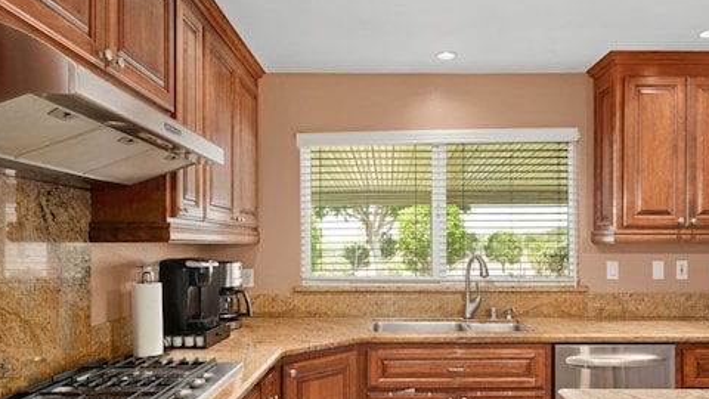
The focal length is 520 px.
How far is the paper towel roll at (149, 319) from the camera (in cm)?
211.1
